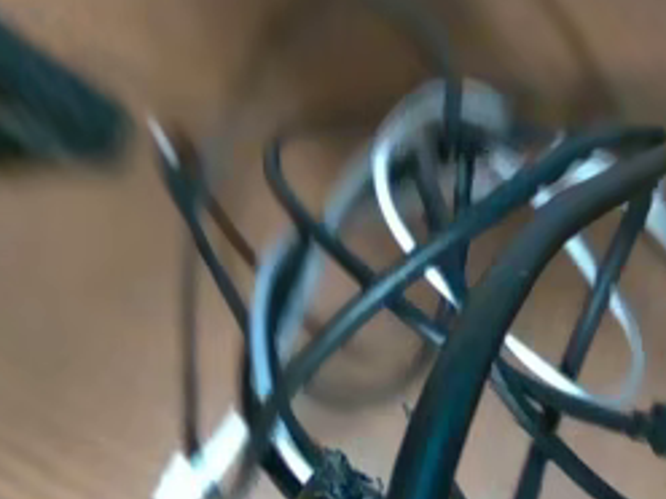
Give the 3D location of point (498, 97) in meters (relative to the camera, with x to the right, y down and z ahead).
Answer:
(0.062, -0.057, 0.326)

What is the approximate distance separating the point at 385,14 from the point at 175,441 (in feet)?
0.608

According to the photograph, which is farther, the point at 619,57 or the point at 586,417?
the point at 619,57

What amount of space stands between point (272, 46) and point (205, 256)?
9.2 centimetres

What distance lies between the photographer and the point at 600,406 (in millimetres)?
285

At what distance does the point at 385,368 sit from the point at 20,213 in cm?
17.5

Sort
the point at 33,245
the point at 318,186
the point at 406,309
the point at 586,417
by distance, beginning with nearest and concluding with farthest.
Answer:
the point at 586,417, the point at 406,309, the point at 318,186, the point at 33,245

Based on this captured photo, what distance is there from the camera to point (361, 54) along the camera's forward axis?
1.141 ft

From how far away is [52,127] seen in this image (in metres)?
0.169

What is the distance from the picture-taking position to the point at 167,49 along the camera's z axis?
37.6cm

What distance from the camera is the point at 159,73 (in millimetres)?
373

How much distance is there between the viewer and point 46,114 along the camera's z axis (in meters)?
0.167

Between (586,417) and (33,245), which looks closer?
(586,417)

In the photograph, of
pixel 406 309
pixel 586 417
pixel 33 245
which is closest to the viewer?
pixel 586 417

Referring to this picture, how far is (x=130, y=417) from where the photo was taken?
1.095 feet

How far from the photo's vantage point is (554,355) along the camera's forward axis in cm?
29.5

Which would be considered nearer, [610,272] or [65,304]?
[610,272]

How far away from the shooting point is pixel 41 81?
0.531ft

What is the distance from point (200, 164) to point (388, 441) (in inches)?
5.31

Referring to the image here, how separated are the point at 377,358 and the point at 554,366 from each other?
0.062 meters

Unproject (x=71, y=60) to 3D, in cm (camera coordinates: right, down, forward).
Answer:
(-11.6, -8.5, 38.9)

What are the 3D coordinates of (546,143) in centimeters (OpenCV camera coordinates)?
(7.8, -3.9, 31.5)

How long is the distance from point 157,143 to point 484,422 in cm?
17.6
